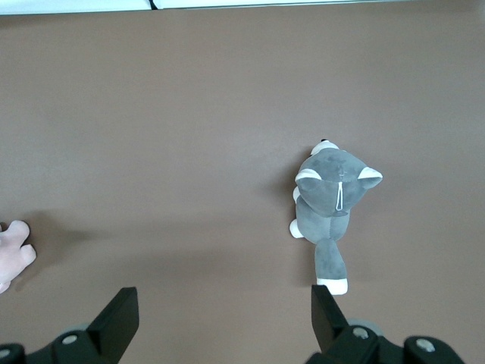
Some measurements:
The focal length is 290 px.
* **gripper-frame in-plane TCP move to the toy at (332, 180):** right 15 cm and up 3 cm
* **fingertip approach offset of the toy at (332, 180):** 31 cm
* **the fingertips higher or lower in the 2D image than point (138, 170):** lower
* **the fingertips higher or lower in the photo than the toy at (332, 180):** lower
